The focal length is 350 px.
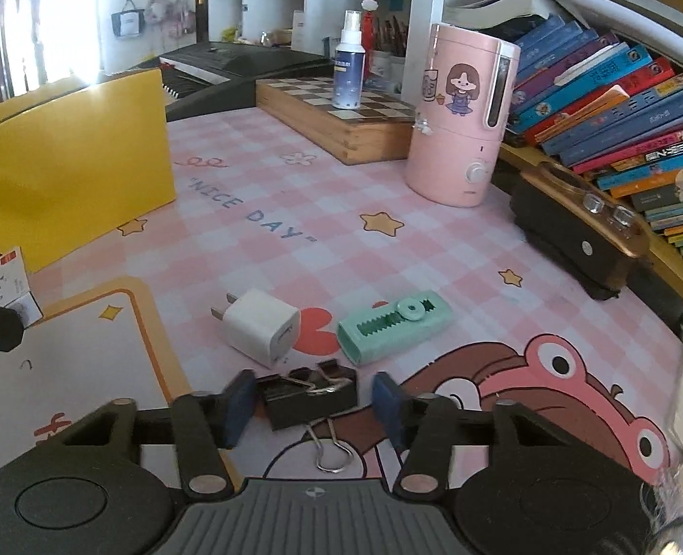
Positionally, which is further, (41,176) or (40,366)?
(41,176)

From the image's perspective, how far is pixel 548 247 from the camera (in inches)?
10.69

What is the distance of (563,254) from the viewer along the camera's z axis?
0.261 m

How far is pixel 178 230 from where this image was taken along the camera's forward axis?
250mm

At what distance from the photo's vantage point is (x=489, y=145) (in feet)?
0.914

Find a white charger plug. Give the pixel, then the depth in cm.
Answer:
(261,328), 15.7 cm

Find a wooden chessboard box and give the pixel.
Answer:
(340, 114)

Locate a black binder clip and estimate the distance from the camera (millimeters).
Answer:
(311, 398), 141 millimeters

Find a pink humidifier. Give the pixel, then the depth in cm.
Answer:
(461, 118), 26.4 cm

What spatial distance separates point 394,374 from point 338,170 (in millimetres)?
233

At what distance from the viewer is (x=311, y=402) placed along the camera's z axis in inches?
5.58

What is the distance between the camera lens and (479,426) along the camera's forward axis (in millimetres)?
82

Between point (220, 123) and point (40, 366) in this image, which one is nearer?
point (40, 366)

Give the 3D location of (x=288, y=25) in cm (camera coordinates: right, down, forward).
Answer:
(-15.3, -82.3, 95.7)

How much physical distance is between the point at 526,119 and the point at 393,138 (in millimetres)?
192

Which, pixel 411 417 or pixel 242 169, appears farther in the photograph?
pixel 242 169

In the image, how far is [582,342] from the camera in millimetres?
204

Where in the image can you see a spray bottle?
(348,65)

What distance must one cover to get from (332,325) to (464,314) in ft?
0.271

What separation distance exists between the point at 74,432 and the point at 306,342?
134 millimetres

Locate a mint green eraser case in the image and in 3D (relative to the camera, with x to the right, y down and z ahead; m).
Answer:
(393, 333), at (0.026, 0.028, 0.178)

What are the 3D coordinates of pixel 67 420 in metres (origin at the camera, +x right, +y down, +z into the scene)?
(-0.132, 0.069, 0.127)

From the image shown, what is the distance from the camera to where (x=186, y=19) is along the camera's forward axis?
1814mm
